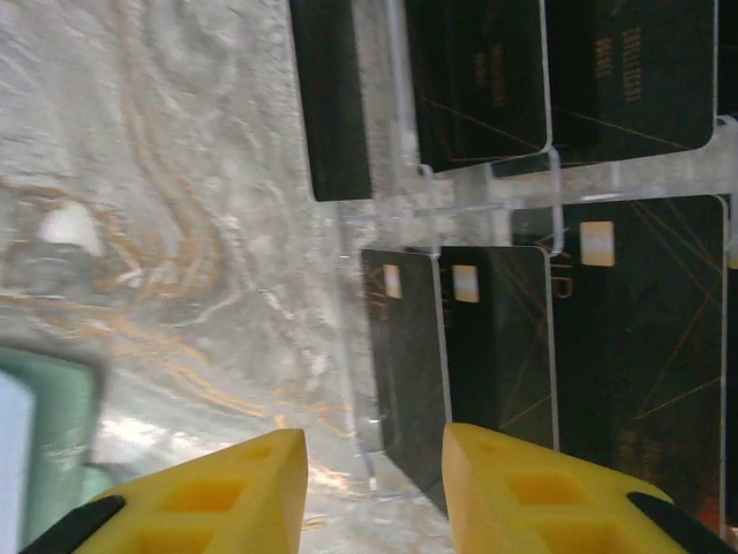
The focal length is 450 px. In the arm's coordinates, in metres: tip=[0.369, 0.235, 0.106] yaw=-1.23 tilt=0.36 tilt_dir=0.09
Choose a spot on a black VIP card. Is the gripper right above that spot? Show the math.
Black VIP card: at (477, 52)
Going straight down, the gripper lands at: (353, 345)
Error right in the picture ≈ 0.032 m
Error up in the picture ≈ 0.091 m
Picture right, in the arm's axes = (cos(yaw), sin(yaw)) = (cos(-1.23), sin(-1.23)) = (0.334, -0.942)
Picture up, in the arm's axes = (-sin(yaw), cos(yaw)) = (0.942, 0.334)
Move = error right × picture right + error up × picture up = 0.032 × (0.334, -0.942) + 0.091 × (0.942, 0.334) = (0.096, 0.000) m
Target = tip + move = (0.369, 0.235) + (0.096, 0.000) = (0.465, 0.235) m
Length of the move = √(0.096² + 0.000²) = 0.096 m
Lined up (within 0.02 m)? 0.096 ≥ 0.02, so no
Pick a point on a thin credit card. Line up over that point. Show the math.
Thin credit card: at (400, 279)
Going straight down, the gripper lands at: (353, 345)
Error right in the picture ≈ 0.014 m
Error up in the picture ≈ 0.030 m
Picture right, in the arm's axes = (cos(yaw), sin(yaw)) = (cos(-1.23), sin(-1.23)) = (0.334, -0.942)
Picture up, in the arm's axes = (-sin(yaw), cos(yaw)) = (0.942, 0.334)
Move = error right × picture right + error up × picture up = 0.014 × (0.334, -0.942) + 0.030 × (0.942, 0.334) = (0.033, -0.003) m
Target = tip + move = (0.369, 0.235) + (0.033, -0.003) = (0.402, 0.232) m
Length of the move = √(0.033² + (-0.003)²) = 0.033 m
Lined up to begin with (within 0.02 m)? 0.033 ≥ 0.02, so no
